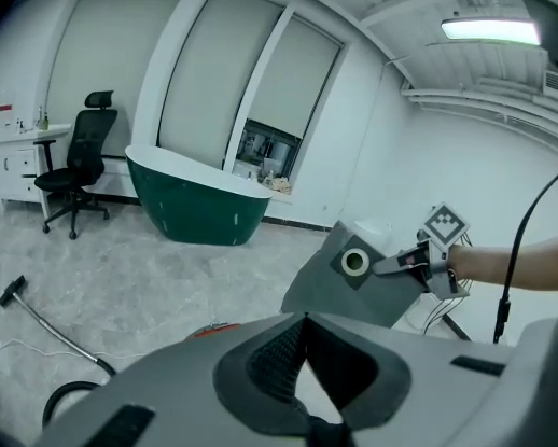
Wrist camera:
Which is further into the scene, the spot at (203, 239) or the bag @ (358, 284)?
The spot at (203, 239)
Which is further into the scene, the spot at (182, 247) or the spot at (267, 173)?
The spot at (267, 173)
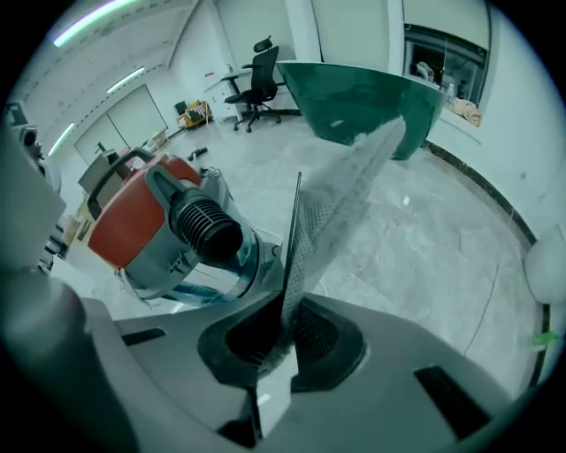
Which is further into the scene, the spot at (317, 133) or the spot at (242, 142)?
The spot at (242, 142)
Which is further into the scene, the spot at (250, 179) or the spot at (237, 109)?
The spot at (237, 109)
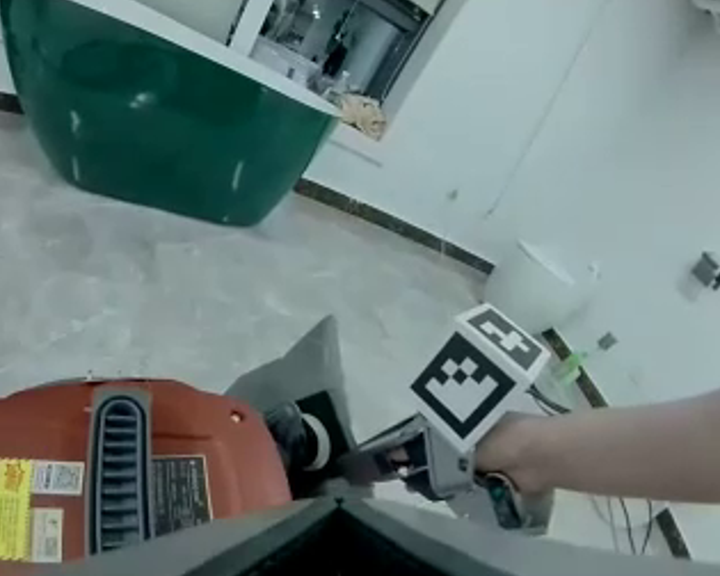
Which is further into the scene, the vacuum cleaner @ (97, 485) or the green counter @ (161, 117)?
The green counter
Which is further into the scene, the spot at (69, 369) or the spot at (124, 433)?
The spot at (69, 369)
